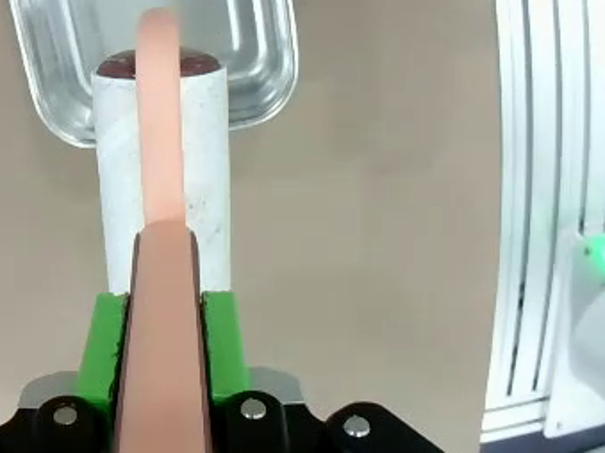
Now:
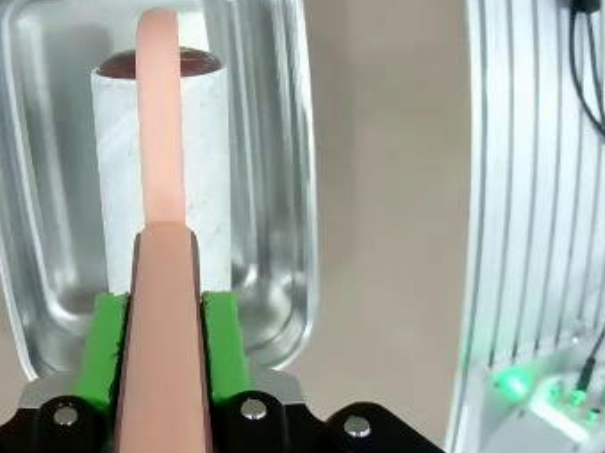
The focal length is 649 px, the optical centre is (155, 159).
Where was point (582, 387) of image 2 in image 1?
out of view
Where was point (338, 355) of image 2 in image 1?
[365, 147]
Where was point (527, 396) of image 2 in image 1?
out of view
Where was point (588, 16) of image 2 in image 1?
out of view
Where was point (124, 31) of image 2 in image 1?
out of view
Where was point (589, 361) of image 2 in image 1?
out of view
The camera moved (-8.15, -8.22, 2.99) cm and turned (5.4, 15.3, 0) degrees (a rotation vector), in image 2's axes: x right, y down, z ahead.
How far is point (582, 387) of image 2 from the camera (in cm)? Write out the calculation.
Match in image 1: out of view, so can't triangulate
Depth by eye ≈ 52.5 cm
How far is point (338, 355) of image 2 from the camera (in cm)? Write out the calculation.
Match in image 1: (365, 147)
Lens distortion: too large to triangulate
Depth by eye ≈ 34.3 cm
